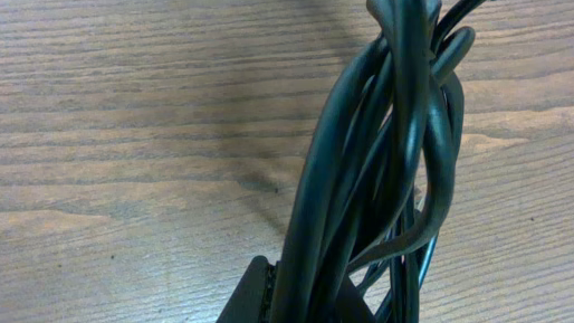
camera to the spot at pixel (26, 153) distance pls
Give it in centimeters. Answer in a sentence. Answer: The distance from the camera to the spot at pixel (26, 153) is 22 cm.
How much distance separates the camera from the spot at pixel (498, 286) in centimeters? Answer in a sentence. Answer: The distance from the camera to the spot at pixel (498, 286) is 24 cm.
What's the depth of the spot at pixel (293, 183) in this frame in centimeters? Answer in a sentence. Answer: From the look of it, the spot at pixel (293, 183) is 24 cm from the camera.
how far the spot at pixel (293, 183) from the spot at pixel (256, 201)
Give it in centimeters. Answer in a sentence. Answer: Taking depth into account, the spot at pixel (293, 183) and the spot at pixel (256, 201) are 3 cm apart.
Distance of the spot at pixel (510, 258) from the lens in centimeters? Answer in a sentence. Answer: The spot at pixel (510, 258) has a depth from the camera of 24 cm.
